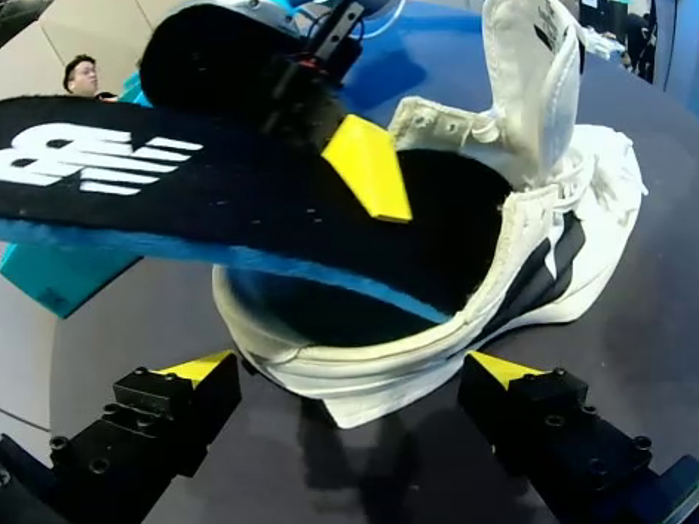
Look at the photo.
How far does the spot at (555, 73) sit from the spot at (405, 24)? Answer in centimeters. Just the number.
62.6
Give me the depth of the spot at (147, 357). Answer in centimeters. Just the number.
24.5
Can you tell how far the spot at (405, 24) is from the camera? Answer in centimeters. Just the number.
51.1
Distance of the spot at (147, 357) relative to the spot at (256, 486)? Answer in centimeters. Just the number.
16.4
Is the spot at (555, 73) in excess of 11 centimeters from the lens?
No.
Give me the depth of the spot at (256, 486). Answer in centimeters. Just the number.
16.3
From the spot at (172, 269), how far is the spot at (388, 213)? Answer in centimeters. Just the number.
28.1
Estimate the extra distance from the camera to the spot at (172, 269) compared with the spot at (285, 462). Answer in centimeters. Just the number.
13.0
